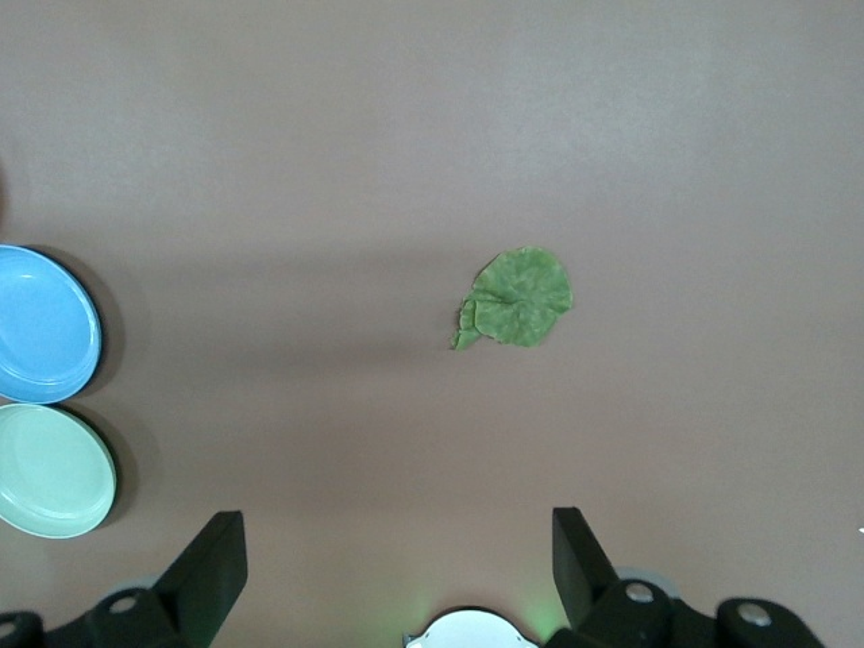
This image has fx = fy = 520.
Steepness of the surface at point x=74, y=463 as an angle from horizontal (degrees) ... 3
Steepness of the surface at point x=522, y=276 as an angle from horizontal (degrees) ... 4
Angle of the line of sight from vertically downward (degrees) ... 16
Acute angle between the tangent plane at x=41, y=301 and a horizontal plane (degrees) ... 3
